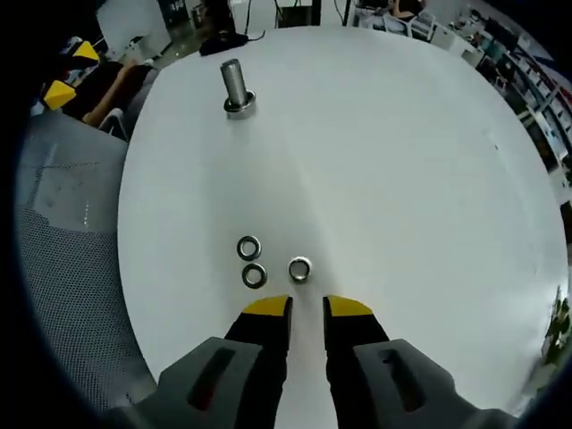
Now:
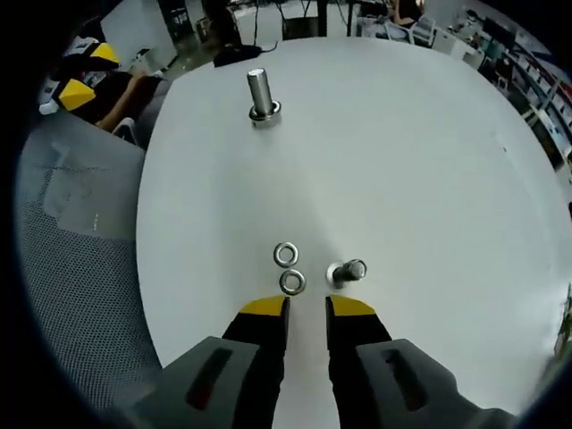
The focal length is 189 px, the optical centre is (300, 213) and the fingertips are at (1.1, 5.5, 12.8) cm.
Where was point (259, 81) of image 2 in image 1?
[233, 72]
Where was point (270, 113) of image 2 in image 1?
[244, 104]
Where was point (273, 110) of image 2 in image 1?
[248, 101]
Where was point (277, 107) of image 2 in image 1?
[252, 98]
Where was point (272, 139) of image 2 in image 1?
[247, 131]
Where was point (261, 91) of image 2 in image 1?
[235, 82]
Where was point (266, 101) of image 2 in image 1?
[241, 92]
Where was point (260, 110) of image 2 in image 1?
[235, 101]
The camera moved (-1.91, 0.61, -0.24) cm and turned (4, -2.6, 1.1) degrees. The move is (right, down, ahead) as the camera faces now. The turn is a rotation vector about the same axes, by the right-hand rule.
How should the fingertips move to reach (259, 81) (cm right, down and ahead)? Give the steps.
Match in image 1: (233, 72)
Lens distortion: too large to triangulate
Depth ≈ 14.3 cm
Right of the camera ≈ -3.9 cm
Down from the camera ≈ -12.4 cm
Offset = (right, down, depth) − fingertips = (-3.9, -12.4, 14.3) − (1.1, 5.5, 12.8) = (-5.0, -17.9, 1.5) cm
Between the fingers? no
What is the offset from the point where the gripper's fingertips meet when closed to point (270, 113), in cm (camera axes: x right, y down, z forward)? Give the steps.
Match in image 1: (244, 104)
Lens distortion: too large to triangulate
Depth ≈ 18.0 cm
Right of the camera ≈ -3.2 cm
Down from the camera ≈ -10.8 cm
Offset = (right, down, depth) − fingertips = (-3.2, -10.8, 18.0) − (1.1, 5.5, 12.8) = (-4.3, -16.3, 5.2) cm
Between the fingers? no
